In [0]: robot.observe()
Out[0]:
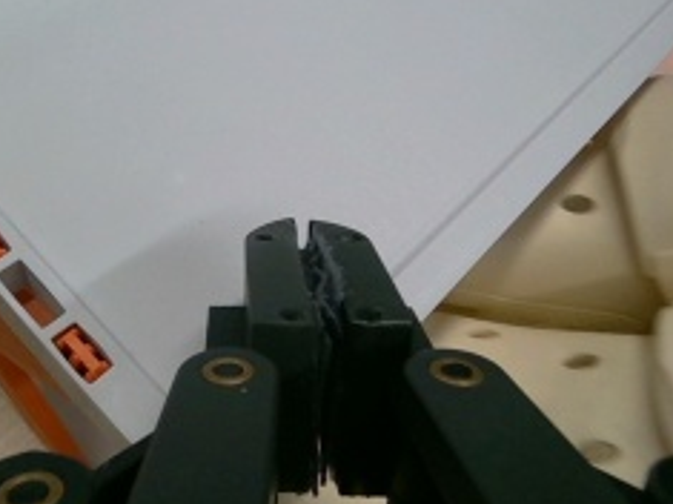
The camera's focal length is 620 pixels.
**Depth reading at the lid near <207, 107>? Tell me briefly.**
12.6 cm from the camera.

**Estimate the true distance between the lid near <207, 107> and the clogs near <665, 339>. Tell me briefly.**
~13.1 cm

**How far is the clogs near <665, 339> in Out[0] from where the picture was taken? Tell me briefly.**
17.4 cm, roughly.

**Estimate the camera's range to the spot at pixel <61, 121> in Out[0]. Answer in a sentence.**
It's about 11.3 cm away.

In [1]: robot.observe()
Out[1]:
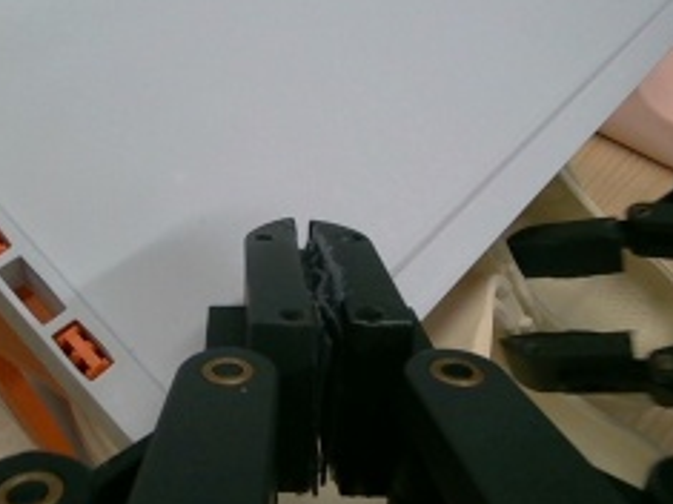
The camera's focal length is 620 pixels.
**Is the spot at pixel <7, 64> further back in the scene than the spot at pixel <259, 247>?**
Yes

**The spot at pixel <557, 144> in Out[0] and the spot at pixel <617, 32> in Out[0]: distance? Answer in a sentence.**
I'd say 5.2 cm.

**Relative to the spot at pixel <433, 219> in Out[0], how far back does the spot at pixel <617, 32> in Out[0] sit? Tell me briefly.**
Something like 5.0 cm.

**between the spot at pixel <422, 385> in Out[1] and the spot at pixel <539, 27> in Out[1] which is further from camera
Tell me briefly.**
The spot at pixel <539, 27> in Out[1], by depth.

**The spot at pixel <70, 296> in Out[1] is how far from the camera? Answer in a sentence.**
It's about 9.7 cm away.

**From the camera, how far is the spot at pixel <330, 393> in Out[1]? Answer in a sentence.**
The depth is 8.3 cm.

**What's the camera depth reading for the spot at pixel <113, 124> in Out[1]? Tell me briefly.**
About 11.7 cm.

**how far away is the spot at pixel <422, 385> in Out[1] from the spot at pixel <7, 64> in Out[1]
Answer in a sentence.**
I'd say 10.0 cm.

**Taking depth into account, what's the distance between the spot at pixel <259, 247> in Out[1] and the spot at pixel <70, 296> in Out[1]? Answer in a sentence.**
I get 3.4 cm.

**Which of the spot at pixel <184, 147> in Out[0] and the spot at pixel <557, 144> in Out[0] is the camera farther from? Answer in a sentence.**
The spot at pixel <557, 144> in Out[0] is the farther one.

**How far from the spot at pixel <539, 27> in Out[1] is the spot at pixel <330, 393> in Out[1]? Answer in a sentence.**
I'd say 13.4 cm.

